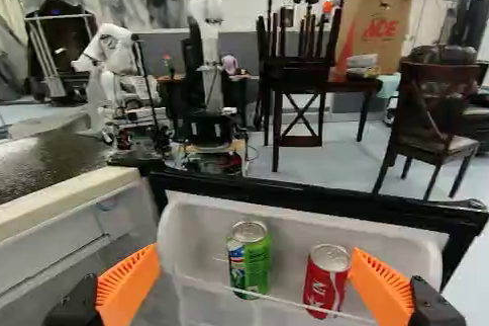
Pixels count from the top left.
Based on the photo, the length of the red can at pixel (327,279) is estimated at 11 cm.
The width of the green can at pixel (249,256) is 6 cm.
In reality, the red can at pixel (327,279) is 5 cm wide.
Judging from the image, the green can at pixel (249,256) is about 10 cm long.
The distance between the lens and the green can at pixel (249,256) is 33 cm.
